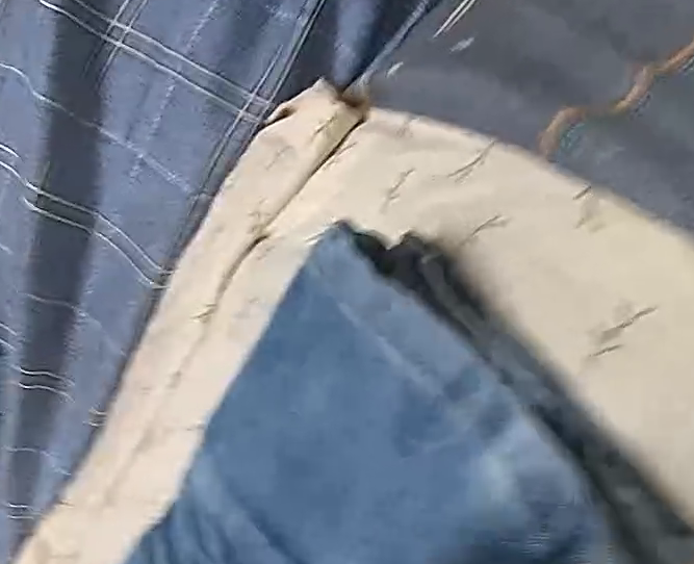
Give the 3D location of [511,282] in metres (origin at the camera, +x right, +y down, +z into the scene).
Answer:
(0.056, -0.001, 0.216)

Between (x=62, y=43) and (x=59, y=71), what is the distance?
0.081 ft

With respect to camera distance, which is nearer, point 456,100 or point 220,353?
point 456,100

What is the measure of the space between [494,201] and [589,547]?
138mm

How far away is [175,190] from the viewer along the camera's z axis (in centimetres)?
50.8

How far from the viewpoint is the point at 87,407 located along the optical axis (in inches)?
22.42

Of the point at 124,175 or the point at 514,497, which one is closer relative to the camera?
the point at 514,497

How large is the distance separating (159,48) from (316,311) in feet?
1.210

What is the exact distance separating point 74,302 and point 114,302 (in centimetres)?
4.6

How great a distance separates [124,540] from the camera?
1.363ft

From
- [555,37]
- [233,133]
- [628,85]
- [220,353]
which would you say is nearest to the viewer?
[628,85]

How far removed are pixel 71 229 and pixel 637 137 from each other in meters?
0.471

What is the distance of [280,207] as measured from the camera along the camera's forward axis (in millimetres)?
398

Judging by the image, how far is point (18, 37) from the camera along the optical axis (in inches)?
19.41

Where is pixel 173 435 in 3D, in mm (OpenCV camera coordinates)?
(-114, 96, 400)

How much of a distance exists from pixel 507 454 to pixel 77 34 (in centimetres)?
49.2

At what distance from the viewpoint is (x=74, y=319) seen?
1.834 ft

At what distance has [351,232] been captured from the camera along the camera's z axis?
0.225 m

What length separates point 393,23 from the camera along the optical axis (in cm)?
47.8

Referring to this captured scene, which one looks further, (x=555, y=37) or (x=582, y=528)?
(x=555, y=37)

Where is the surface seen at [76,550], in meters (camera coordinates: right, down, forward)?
(-0.254, 0.232, 0.516)

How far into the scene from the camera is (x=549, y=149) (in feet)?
0.767

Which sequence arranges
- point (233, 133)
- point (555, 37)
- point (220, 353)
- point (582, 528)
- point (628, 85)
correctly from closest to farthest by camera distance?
1. point (582, 528)
2. point (628, 85)
3. point (555, 37)
4. point (220, 353)
5. point (233, 133)
